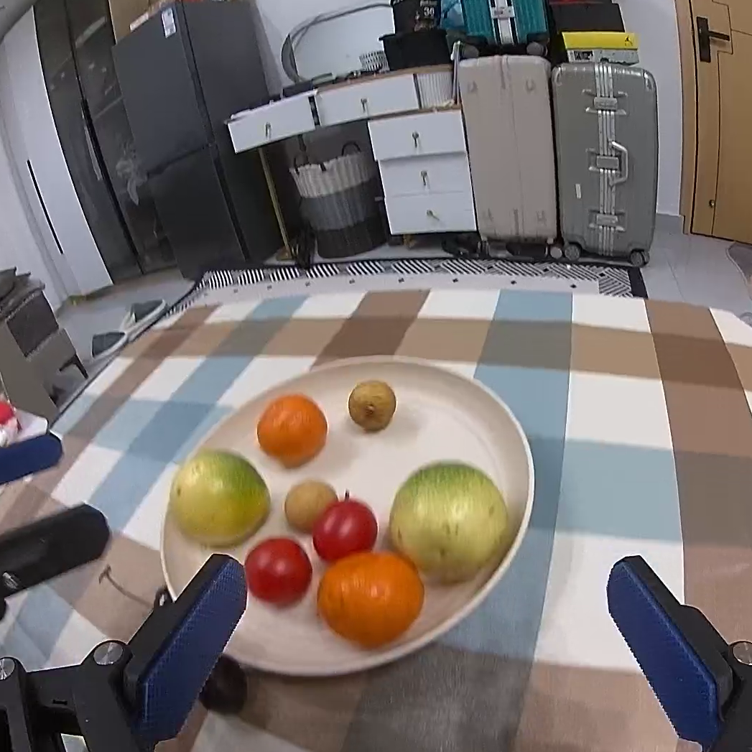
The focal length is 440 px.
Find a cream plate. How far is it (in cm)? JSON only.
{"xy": [448, 416], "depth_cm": 28.7}
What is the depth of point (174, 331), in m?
0.50
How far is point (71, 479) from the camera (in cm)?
32.2
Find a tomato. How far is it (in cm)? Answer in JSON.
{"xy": [276, 564], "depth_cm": 19.7}
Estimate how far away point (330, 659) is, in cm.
17.9
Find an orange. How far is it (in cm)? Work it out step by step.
Location: (372, 591)
Edge pixels: (324, 573), (415, 618)
Size in pixels = √((415 - 324)² + (618 - 573)²) = 102 px
True size ≈ 4.3 cm
Distance = focal length × true size / size in pixels = 440 × 4.3 / 102 = 18.5 cm
